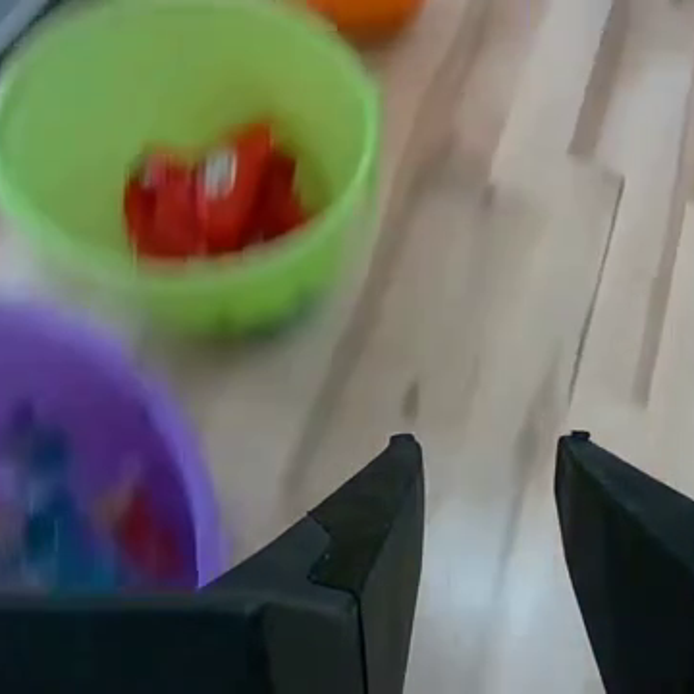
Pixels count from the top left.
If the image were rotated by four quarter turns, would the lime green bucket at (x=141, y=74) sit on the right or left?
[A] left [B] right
[A] left
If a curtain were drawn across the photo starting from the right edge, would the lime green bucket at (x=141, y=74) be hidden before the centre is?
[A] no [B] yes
[A] no
